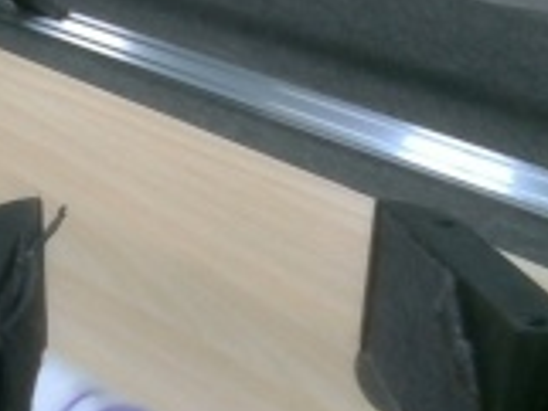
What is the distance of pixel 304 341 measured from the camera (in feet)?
1.175

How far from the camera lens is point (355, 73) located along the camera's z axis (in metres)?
1.385

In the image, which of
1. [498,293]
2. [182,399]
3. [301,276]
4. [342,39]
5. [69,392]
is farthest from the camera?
[342,39]

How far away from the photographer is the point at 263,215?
40.3 centimetres

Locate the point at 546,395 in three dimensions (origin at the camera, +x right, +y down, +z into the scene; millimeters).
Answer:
(25, 18, 76)

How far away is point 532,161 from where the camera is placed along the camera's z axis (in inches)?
49.96

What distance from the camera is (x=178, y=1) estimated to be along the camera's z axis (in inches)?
59.33

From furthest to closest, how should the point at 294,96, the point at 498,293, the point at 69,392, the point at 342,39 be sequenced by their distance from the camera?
the point at 342,39
the point at 294,96
the point at 69,392
the point at 498,293

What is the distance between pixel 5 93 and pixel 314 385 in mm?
269

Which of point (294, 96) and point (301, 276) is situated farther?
point (294, 96)

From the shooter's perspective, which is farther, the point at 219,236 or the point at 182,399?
the point at 219,236

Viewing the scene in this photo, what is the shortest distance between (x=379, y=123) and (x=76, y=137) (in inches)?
35.64

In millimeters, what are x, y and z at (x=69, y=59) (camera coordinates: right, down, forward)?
(-394, -284, 1390)

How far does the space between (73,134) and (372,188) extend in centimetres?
83.5

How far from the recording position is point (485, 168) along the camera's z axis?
1.239 metres

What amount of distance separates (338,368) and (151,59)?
1114mm

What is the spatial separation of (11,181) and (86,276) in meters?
0.084

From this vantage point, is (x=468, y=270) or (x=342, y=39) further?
(x=342, y=39)

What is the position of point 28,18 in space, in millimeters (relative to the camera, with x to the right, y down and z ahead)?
(-499, -385, 1452)

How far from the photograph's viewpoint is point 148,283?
0.374 metres

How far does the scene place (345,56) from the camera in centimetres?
141.4

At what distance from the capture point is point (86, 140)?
433mm
